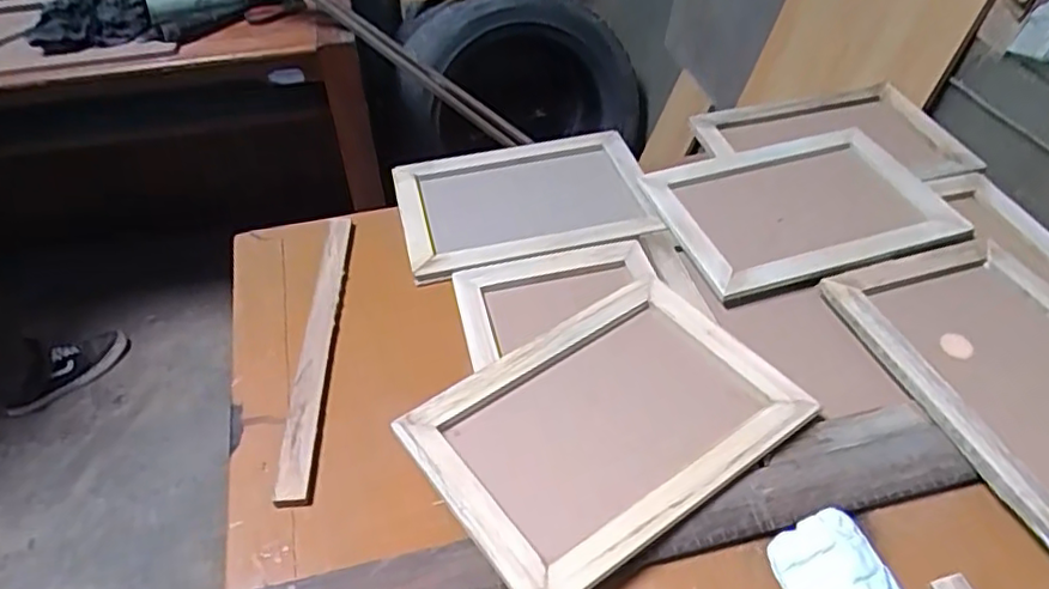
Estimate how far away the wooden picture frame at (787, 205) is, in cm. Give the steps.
Edge pixels: (643, 178), (972, 230)
Real size ≈ 36.7 cm
Size in pixels = √((972 − 643)² + (230 − 178)²) = 333 px
Focal length ≈ 720 px
Depth = focal length × real size ÷ size in pixels = 720 × 36.7 ÷ 333 = 79.4 cm
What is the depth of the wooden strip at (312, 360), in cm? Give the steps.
Edge pixels: (335, 218), (289, 506)
Real size ≈ 28.5 cm
Size in pixels = √((335 − 289)² + (506 − 218)²) = 292 px
Depth = focal length × real size ÷ size in pixels = 720 × 28.5 ÷ 292 = 70.3 cm
